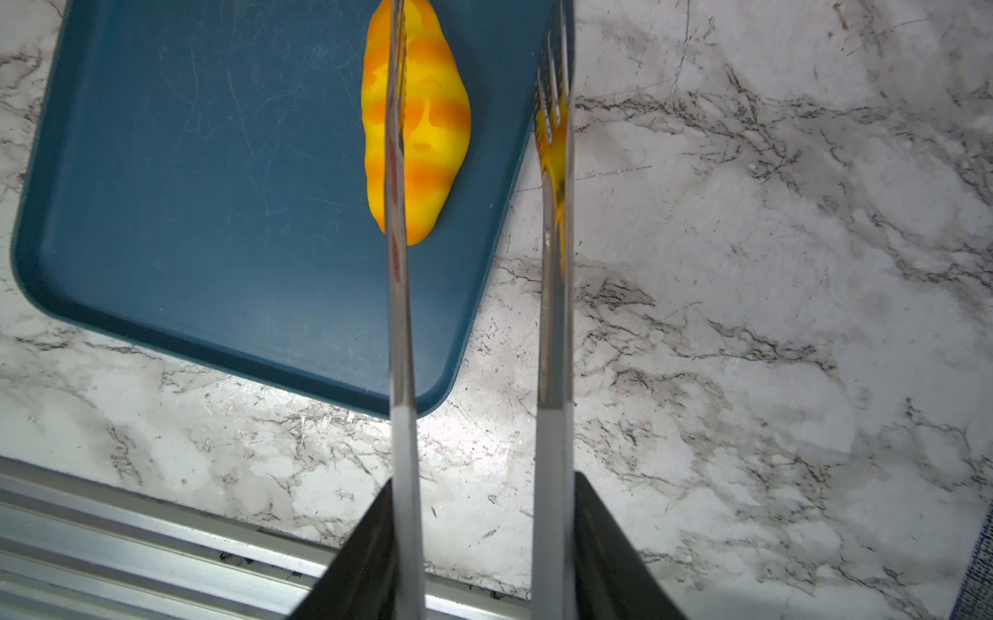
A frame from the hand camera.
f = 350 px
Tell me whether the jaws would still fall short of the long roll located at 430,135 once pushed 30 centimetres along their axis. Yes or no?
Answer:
no
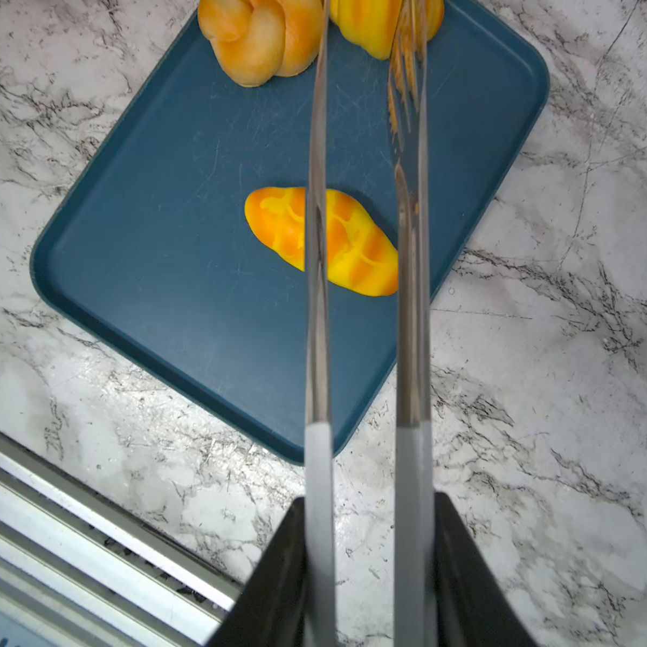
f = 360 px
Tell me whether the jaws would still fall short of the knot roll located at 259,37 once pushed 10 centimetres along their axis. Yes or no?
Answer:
yes
